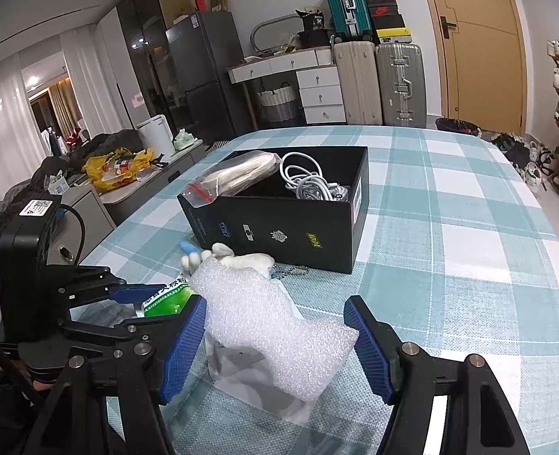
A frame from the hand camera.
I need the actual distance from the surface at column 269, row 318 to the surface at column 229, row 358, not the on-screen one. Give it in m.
around 0.084 meters

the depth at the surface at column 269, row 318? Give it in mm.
around 105 millimeters

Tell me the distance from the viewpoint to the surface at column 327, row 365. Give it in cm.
around 8.7 centimeters

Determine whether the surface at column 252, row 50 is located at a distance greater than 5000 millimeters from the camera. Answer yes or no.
no

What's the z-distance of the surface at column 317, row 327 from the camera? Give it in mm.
around 98 millimeters

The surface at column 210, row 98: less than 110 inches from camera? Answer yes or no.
yes

